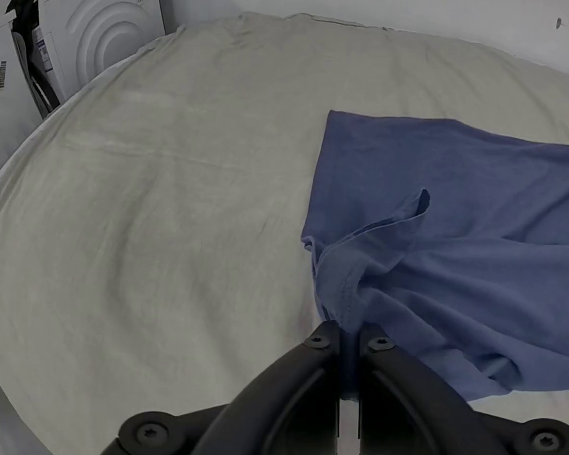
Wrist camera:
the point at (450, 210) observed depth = 214mm
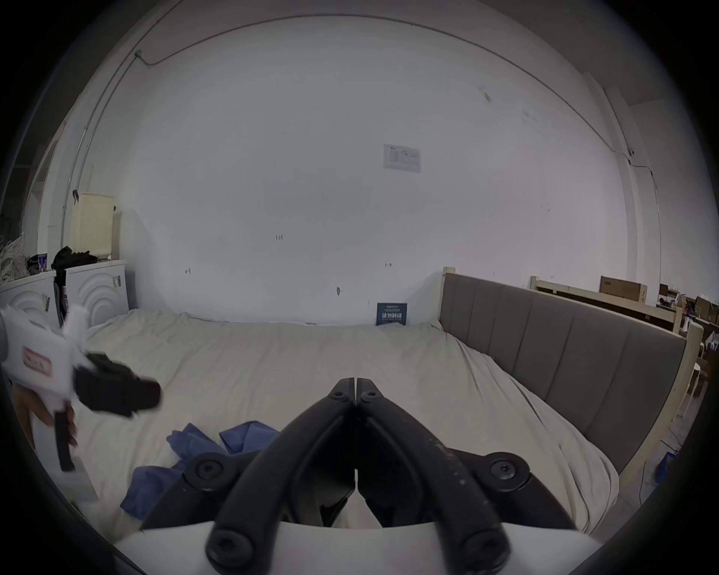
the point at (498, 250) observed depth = 1236mm
